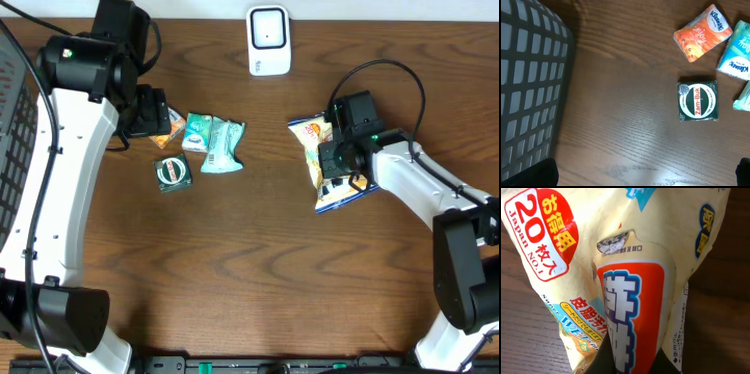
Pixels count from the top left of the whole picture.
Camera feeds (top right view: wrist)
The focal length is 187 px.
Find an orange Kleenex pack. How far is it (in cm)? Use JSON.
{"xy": [702, 33], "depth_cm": 26.9}
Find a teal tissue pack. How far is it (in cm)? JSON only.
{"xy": [745, 51], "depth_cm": 26.7}
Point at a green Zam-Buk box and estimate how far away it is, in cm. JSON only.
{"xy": [698, 101], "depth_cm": 29.5}
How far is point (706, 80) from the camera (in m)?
0.31
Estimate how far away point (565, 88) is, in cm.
34.4
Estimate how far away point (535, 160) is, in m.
0.30
